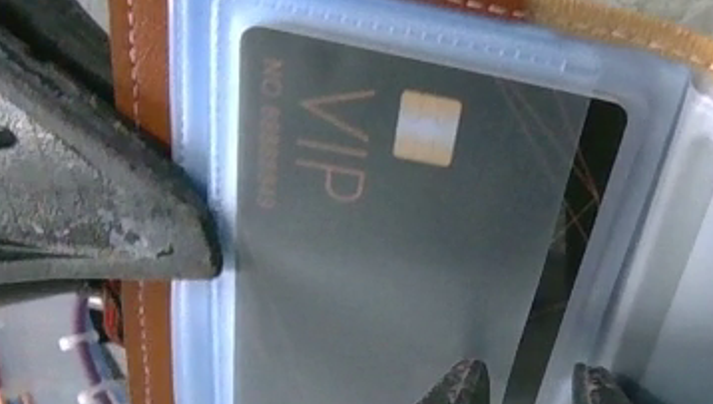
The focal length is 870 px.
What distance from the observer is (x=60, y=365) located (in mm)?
566

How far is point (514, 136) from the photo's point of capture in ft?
0.41

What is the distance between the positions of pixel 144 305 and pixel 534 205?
72 millimetres

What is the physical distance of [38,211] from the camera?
0.15 meters

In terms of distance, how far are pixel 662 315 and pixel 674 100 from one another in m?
0.03

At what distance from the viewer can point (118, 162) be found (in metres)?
0.14

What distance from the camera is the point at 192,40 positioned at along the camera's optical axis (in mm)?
133

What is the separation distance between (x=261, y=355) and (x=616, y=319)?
6.2 cm

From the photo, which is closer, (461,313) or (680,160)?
(680,160)

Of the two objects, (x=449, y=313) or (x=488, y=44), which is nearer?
(x=488, y=44)

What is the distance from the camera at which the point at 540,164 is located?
0.416 ft

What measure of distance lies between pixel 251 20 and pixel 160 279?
0.153ft

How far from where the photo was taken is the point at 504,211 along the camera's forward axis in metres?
0.13

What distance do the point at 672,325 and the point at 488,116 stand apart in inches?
1.65

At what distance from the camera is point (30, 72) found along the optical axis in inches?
5.67

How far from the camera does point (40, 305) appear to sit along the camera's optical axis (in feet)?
1.89

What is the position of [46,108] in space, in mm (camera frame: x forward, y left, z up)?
(142, 44, 13)

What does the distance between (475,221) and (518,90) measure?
0.074 feet

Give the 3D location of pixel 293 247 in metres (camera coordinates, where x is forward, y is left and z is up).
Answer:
(0.144, 0.009, -0.007)

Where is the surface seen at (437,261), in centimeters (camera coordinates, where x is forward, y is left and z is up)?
(13.8, -1.3, -0.9)
